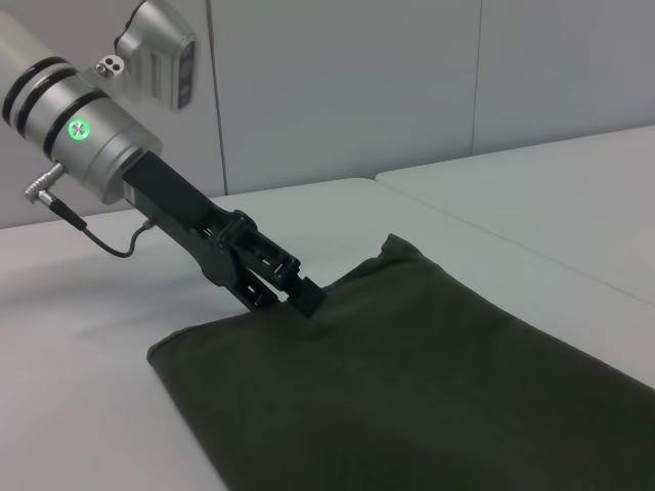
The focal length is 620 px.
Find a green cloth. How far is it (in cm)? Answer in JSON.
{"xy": [412, 386], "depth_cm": 36.7}
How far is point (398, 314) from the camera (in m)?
0.447
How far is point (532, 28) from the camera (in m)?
0.905
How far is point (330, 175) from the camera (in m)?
0.839
